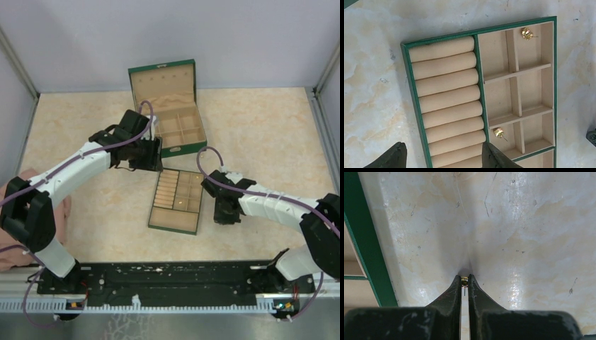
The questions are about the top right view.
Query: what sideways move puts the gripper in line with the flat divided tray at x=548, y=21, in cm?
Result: right by 10.4 cm
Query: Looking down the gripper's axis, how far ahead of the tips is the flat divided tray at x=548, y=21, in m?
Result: roughly 0.147 m
